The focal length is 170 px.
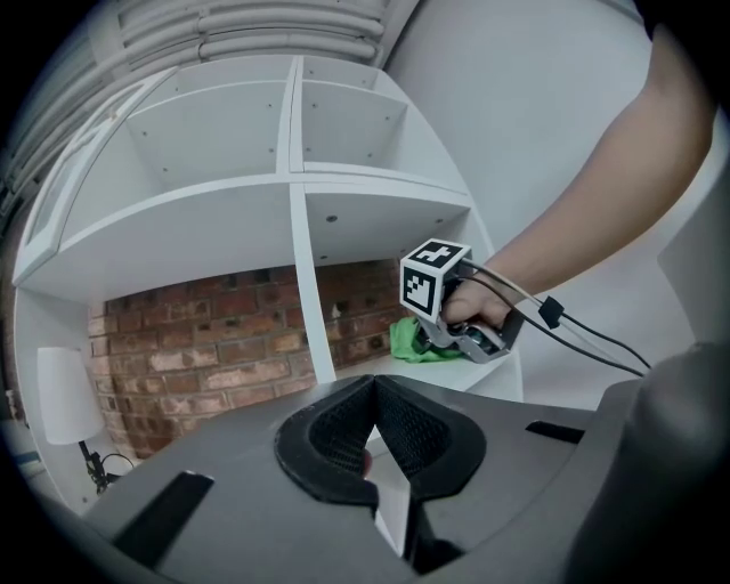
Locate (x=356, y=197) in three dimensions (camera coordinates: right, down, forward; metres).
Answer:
(-0.013, -0.107, 0.183)

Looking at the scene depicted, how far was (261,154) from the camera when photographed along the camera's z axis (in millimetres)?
353

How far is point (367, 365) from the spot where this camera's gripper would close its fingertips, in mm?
262

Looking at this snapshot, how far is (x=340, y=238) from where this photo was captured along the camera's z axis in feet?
0.901

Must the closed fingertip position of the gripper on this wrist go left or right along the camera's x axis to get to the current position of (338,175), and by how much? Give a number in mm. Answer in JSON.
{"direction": "left", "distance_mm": 42}

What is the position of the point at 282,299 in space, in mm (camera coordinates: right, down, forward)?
(-215, 20, 409)

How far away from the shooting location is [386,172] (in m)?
0.198

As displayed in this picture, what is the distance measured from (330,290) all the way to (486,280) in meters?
0.368

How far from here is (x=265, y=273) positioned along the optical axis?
15.97 inches

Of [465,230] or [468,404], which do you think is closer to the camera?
[468,404]

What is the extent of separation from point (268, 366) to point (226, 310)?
6.81 inches

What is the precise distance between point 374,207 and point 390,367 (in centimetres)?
26.9

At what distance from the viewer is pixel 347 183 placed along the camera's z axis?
0.575 ft

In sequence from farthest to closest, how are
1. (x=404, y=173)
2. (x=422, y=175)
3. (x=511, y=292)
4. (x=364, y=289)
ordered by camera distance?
(x=364, y=289) → (x=422, y=175) → (x=404, y=173) → (x=511, y=292)

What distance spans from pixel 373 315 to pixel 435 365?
250 millimetres

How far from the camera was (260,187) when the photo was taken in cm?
14.8

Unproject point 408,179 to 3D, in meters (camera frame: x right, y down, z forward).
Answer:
(0.056, -0.154, 0.210)

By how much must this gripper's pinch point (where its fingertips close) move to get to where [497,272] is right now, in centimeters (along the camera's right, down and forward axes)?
(13.4, -7.5, 5.3)

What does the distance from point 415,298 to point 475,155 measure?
300 mm

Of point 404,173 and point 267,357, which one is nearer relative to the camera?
point 404,173

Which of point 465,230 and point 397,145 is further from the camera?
point 397,145

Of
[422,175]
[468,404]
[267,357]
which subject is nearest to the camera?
[468,404]

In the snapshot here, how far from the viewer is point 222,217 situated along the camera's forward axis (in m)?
0.166

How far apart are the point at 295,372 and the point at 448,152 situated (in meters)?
0.609

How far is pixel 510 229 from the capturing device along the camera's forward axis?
0.233 m

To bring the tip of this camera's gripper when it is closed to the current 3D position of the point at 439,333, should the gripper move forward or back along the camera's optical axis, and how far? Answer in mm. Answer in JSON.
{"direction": "forward", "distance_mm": 103}

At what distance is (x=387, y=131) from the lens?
37.6 centimetres
